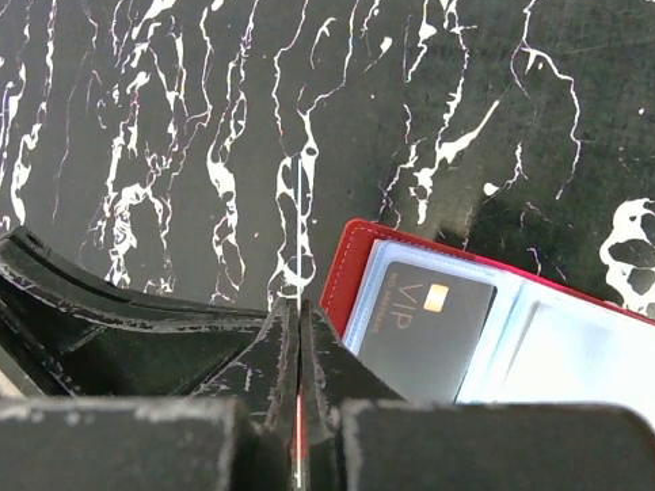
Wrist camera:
Please estimate how far the holder located at 345,269 lies from the point at 0,172.
[A] 8.7 inches [B] 5.1 inches [C] 14.9 inches

C

What's the camera depth reading for the holder located at 345,269?
[A] 14.0 inches [B] 8.2 inches [C] 40.8 inches [D] 23.9 inches

B

The point at 38,358 is how far from the camera?
[A] 9.7 inches [B] 6.1 inches

B

What's the range from the camera to the point at 476,126?
[A] 9.5 inches [B] 20.4 inches [C] 43.7 inches

A

What depth would a depth sensor at the camera report for the point at 0,172?
[A] 8.9 inches [B] 68.0 inches [C] 17.5 inches [D] 34.5 inches

C

Can you estimate how far the point at 463,316 is from the point at 38,358?
[A] 6.3 inches [B] 27.8 inches [C] 13.2 inches

A

distance from camera to the point at 214,468?

1.3 inches.

between the point at 68,87 and the point at 463,316 which is further from camera
[A] the point at 68,87 [B] the point at 463,316

A

